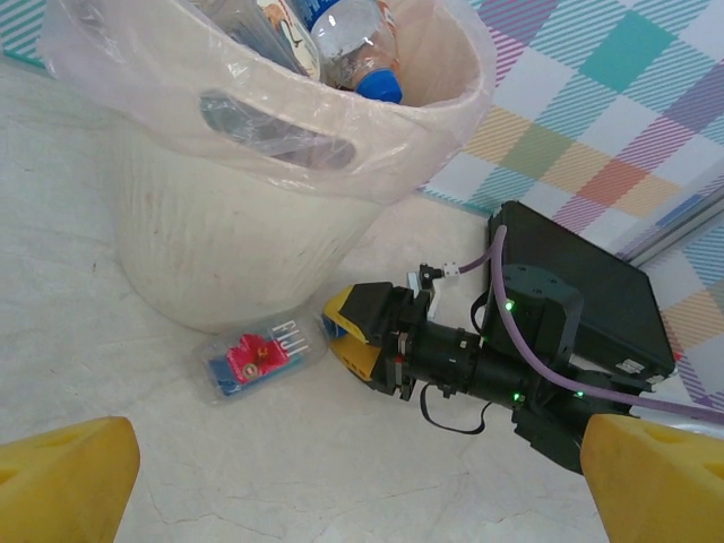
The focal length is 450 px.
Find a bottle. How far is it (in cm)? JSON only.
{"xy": [353, 31], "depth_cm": 31.3}
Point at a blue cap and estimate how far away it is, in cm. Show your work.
Pixel: (380, 85)
Endpoints: (361, 81), (401, 87)
Size in pixels = sqrt((401 - 361)^2 + (87 - 81)^2) = 40 px
Physical size: about 2.9 cm
Distance = focal length * physical size / size in pixels = 450 * 2.9 / 40 = 32.6 cm
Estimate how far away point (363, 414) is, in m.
0.458
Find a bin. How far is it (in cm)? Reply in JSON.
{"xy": [232, 232], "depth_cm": 30.8}
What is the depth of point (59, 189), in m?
0.459
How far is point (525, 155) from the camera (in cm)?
72.1
